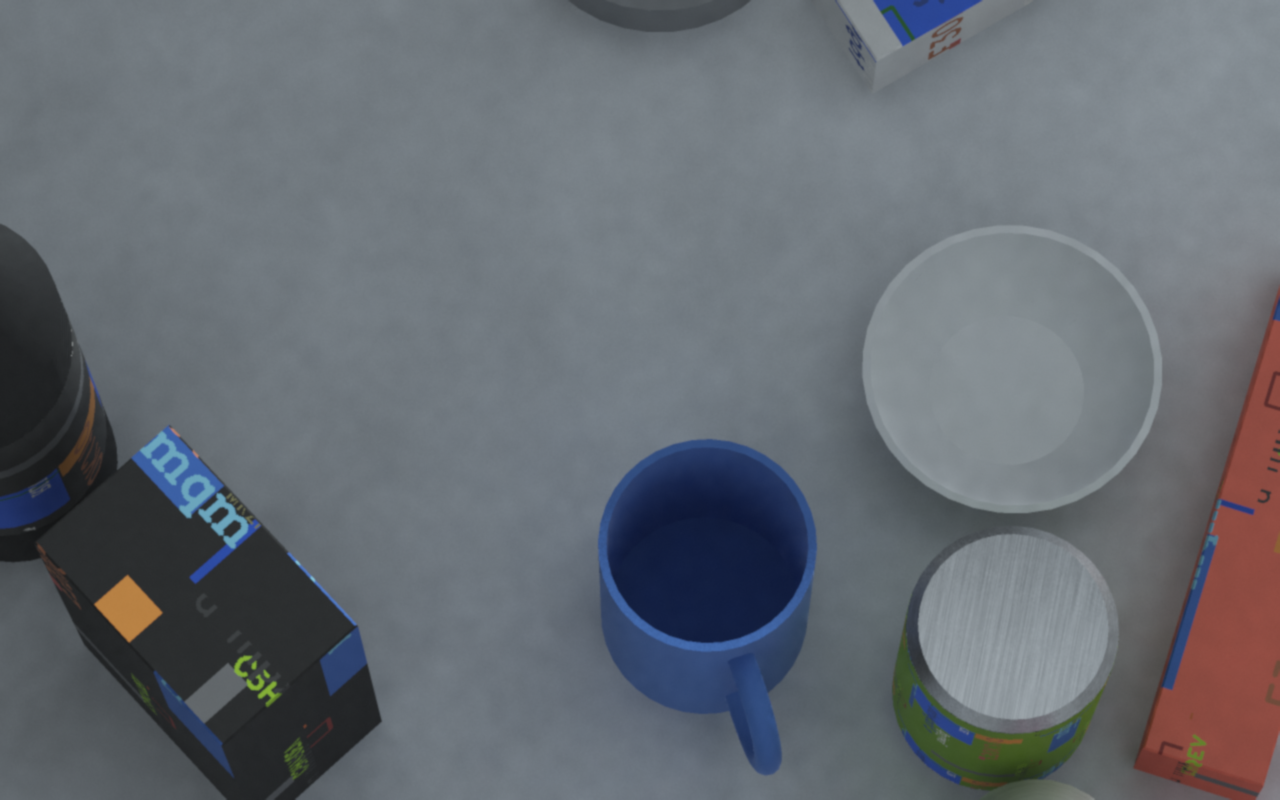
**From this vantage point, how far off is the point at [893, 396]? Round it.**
Looking through the camera, the point at [893, 396] is about 183 cm away.

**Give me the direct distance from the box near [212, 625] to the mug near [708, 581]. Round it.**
Measured point to point, the box near [212, 625] and the mug near [708, 581] are 23 cm apart.

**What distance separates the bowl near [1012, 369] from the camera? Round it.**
The scene depth at the bowl near [1012, 369] is 184 cm.

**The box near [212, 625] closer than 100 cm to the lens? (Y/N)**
N

